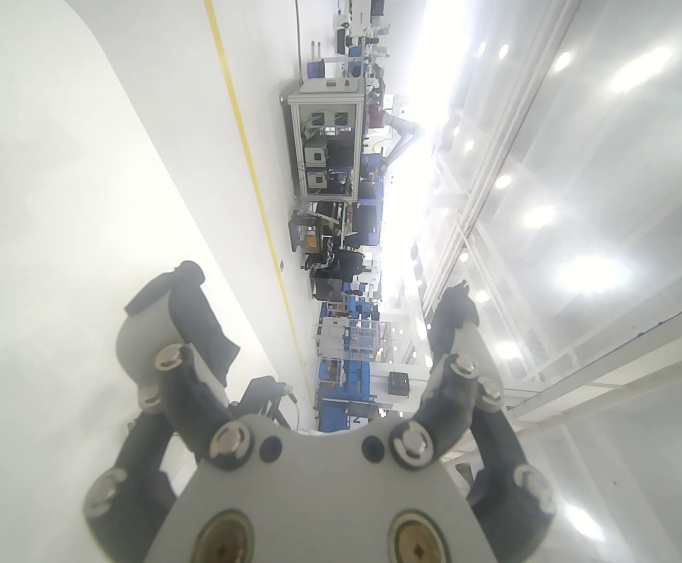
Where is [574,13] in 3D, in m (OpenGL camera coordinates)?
(5.920, 6.391, -5.712)

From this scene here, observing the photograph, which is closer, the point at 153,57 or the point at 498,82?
the point at 153,57

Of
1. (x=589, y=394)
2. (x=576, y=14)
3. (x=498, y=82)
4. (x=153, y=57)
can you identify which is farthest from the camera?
(x=498, y=82)

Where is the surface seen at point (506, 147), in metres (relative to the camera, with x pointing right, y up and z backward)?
(5.480, 4.037, -7.304)

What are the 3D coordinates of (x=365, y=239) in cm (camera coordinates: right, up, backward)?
(62.6, 66.9, -392.3)

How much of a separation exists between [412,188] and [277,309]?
7.816 meters

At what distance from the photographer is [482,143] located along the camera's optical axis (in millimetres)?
8201

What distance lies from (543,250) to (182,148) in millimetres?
7956

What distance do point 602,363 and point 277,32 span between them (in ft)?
24.361

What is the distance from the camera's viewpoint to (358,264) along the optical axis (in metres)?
4.478

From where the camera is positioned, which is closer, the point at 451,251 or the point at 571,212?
the point at 571,212

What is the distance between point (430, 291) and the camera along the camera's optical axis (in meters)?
9.463

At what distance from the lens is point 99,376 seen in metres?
0.249

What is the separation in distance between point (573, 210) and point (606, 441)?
4.839 meters

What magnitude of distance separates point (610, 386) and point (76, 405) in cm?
760.0

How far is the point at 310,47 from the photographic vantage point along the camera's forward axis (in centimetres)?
379.3

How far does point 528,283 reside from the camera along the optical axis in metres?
6.437

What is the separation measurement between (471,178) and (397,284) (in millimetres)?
4638

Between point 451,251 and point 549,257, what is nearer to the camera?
point 549,257

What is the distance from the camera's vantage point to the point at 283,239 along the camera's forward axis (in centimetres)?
299.6

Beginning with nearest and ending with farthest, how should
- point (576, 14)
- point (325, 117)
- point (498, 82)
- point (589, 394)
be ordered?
point (325, 117) < point (589, 394) < point (576, 14) < point (498, 82)

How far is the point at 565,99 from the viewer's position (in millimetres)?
5952

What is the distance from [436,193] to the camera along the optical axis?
895.9 centimetres
